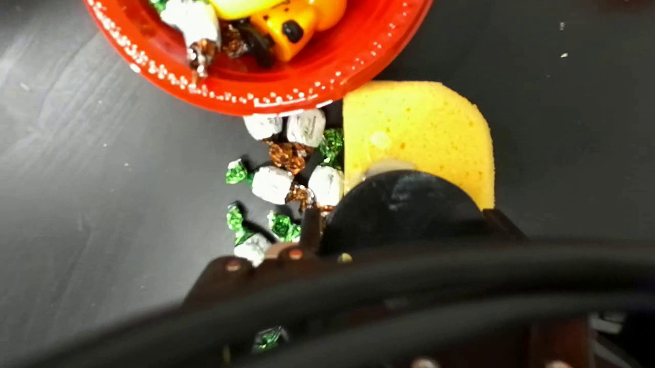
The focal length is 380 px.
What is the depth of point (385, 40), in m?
0.171
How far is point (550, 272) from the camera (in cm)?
9.5
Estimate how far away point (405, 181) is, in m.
0.144
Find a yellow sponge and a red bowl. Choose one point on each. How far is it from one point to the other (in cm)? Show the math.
Yellow sponge: at (412, 123), depth: about 16.7 cm
Red bowl: at (349, 52), depth: about 17.3 cm
Difference in the image plane: about 4.4 cm
Depth difference = 17.3 - 16.7 = 0.6 cm
Distance = sqrt(difference in the image plane^2 + depth difference^2) = sqrt(4.4^2 + 0.6^2) = 4.4 cm
